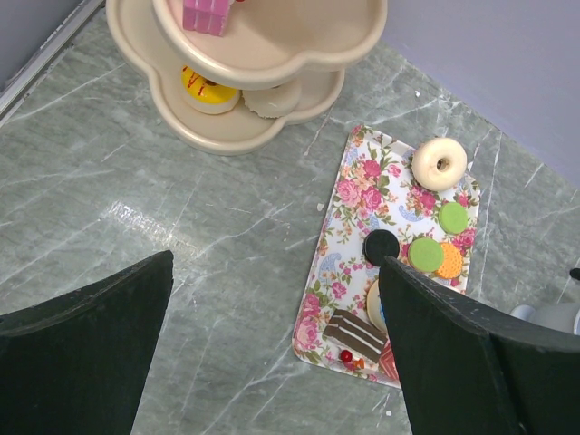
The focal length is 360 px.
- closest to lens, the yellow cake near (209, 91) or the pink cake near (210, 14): the pink cake
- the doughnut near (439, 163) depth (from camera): 19 inches
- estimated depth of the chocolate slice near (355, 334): 15 inches
